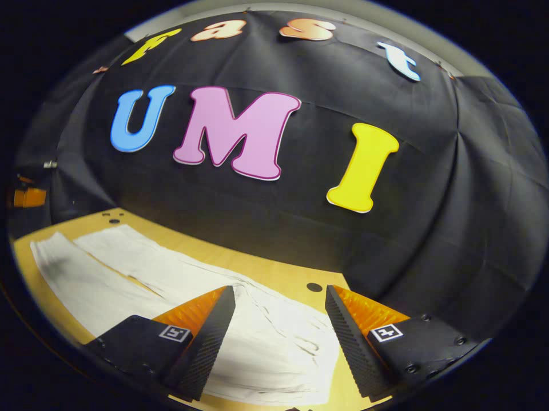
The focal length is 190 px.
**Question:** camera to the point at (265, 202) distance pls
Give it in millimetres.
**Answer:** about 556 mm

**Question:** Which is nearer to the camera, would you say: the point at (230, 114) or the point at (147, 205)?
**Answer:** the point at (230, 114)

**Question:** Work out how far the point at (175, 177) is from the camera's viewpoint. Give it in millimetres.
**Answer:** about 556 mm

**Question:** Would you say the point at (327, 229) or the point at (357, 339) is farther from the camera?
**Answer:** the point at (327, 229)

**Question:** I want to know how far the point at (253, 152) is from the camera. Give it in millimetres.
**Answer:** about 504 mm

